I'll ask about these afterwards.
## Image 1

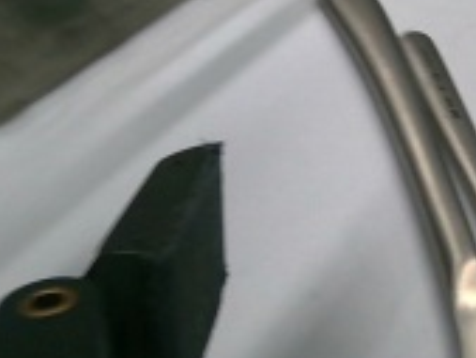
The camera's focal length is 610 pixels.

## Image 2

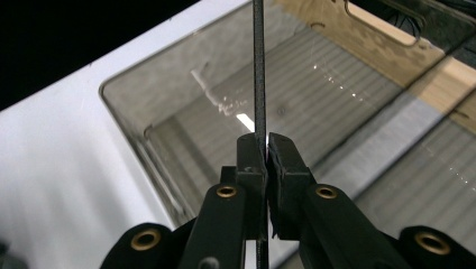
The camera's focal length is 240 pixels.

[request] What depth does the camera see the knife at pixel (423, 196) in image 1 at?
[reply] Around 6 inches
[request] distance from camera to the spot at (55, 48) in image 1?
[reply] Around 6 inches
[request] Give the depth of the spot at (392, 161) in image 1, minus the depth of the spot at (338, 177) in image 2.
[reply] -2 inches
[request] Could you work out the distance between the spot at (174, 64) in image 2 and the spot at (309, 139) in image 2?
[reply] Around 6 inches
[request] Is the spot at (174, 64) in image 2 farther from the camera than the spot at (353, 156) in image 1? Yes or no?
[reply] Yes
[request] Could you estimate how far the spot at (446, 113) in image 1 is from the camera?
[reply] Around 7 inches
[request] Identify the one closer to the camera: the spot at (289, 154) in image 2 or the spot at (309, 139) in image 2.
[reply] The spot at (289, 154) in image 2
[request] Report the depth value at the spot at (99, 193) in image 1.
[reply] Around 6 inches
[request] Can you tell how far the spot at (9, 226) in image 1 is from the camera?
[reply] Around 6 inches
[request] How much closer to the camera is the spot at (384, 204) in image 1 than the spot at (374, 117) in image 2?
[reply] 3 inches
